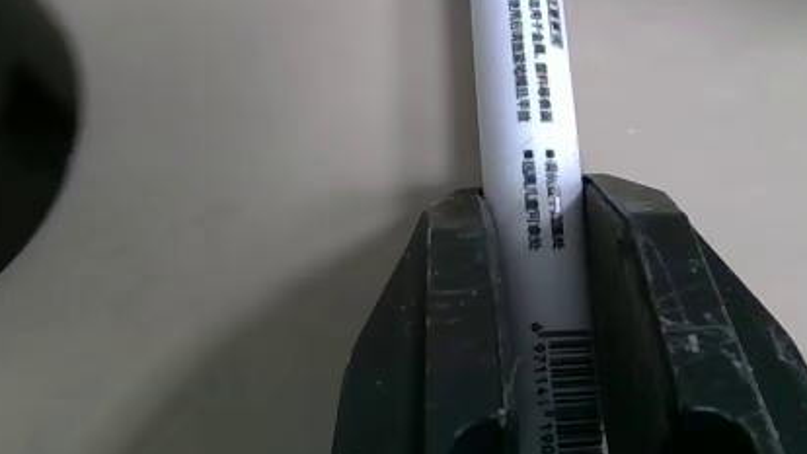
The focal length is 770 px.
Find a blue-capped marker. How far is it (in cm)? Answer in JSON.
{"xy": [525, 104], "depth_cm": 9.9}
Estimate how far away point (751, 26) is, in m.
0.119
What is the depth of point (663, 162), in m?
0.113
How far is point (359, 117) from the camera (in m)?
0.114
